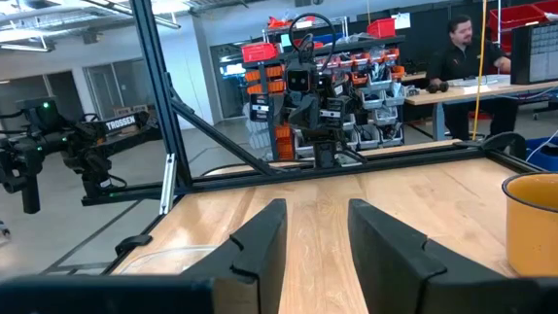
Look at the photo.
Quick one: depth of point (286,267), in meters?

0.422

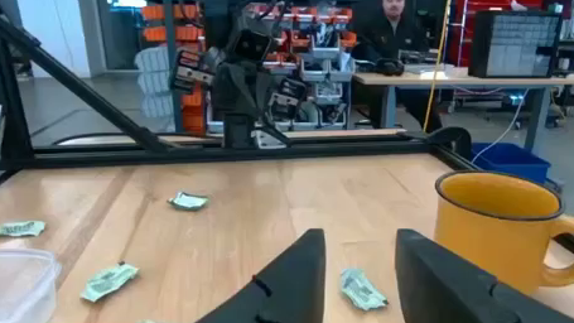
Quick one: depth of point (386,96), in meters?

2.760

